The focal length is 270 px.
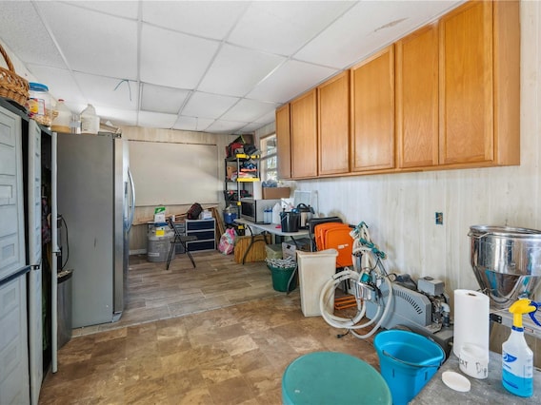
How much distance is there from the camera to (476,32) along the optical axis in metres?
1.73

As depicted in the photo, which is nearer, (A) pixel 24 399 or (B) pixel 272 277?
(A) pixel 24 399

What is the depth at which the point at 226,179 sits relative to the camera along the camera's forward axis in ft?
21.2

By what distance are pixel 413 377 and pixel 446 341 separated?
1.65 ft

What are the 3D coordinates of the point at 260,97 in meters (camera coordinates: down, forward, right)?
(-1.46, 3.77, -0.14)

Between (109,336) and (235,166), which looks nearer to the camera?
(109,336)

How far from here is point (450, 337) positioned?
6.15 feet

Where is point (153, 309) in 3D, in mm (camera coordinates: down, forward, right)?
(1222, 3112, -1328)

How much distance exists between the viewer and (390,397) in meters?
0.75

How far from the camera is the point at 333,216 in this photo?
148 inches

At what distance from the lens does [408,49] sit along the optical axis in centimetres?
221

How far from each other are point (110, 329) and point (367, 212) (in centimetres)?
298

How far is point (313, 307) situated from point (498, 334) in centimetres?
154

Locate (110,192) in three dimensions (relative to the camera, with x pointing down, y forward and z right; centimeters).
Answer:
(-10, 276, -162)

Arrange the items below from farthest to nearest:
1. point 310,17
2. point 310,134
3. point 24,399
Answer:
point 310,134 → point 310,17 → point 24,399

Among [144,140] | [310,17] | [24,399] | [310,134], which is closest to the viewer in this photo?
[24,399]

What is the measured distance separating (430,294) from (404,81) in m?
1.75

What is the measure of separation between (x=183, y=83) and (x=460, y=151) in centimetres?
294

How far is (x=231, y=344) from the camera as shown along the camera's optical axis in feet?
7.89

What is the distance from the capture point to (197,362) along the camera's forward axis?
2.17 meters

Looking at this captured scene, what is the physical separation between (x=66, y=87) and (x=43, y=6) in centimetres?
173

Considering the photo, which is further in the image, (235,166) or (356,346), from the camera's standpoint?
(235,166)

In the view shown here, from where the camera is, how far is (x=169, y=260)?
4667 millimetres
